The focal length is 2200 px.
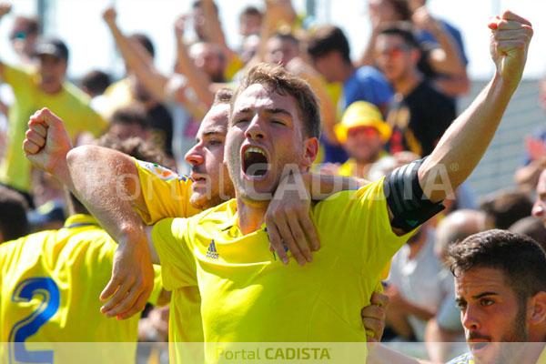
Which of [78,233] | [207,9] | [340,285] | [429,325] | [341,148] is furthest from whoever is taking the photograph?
[207,9]

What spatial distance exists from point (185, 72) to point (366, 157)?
2.88 meters

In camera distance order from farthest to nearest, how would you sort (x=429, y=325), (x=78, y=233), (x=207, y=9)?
(x=207, y=9)
(x=429, y=325)
(x=78, y=233)

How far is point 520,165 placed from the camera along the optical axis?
870 inches

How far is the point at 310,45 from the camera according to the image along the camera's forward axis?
17484 millimetres

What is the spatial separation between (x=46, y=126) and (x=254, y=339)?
1.84 meters

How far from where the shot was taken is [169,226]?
824 cm

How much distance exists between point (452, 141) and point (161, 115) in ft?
43.9

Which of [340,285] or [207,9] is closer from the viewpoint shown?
[340,285]

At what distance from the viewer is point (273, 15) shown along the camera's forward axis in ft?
65.3

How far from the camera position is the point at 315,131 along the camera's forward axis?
777cm

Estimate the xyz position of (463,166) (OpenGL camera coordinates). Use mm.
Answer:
(576, 48, -6652)

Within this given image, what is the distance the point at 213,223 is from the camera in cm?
795

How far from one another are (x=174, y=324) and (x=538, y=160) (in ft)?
25.0

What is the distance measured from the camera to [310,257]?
23.3 feet

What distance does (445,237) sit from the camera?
13.9m

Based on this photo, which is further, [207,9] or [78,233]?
[207,9]

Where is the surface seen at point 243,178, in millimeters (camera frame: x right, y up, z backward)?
(-100, 11, -7457)

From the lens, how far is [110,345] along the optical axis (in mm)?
10031

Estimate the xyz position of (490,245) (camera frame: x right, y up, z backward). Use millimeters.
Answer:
(856, -248, -8656)

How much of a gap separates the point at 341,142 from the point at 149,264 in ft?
28.6

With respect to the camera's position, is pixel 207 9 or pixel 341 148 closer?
pixel 341 148

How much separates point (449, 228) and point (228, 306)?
675 cm
